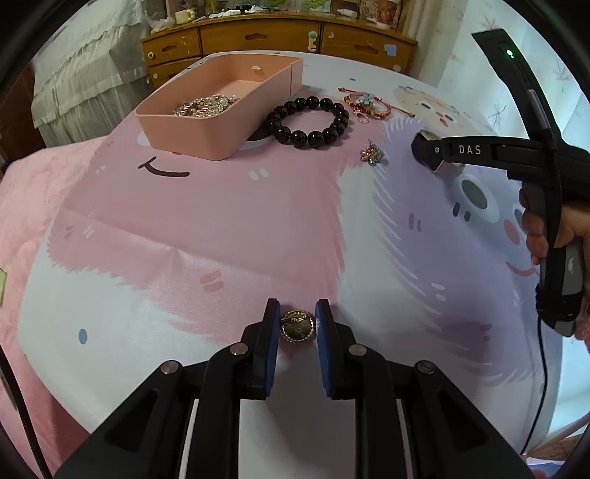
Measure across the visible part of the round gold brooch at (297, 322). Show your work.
Physical span ~ 2.0 cm
Edges: (297, 309), (297, 343)
Span in the image = 343 - 309 = 34 px
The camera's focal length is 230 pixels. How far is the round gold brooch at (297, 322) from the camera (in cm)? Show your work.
Depth = focal length * physical span / span in the image = 230 * 2.0 / 34 = 13.5 cm
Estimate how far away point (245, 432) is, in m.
0.10
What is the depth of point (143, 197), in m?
0.16
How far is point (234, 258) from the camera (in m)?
0.14
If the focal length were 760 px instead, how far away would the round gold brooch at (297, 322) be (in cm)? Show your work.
Depth = focal length * physical span / span in the image = 760 * 2.0 / 34 = 44.7 cm
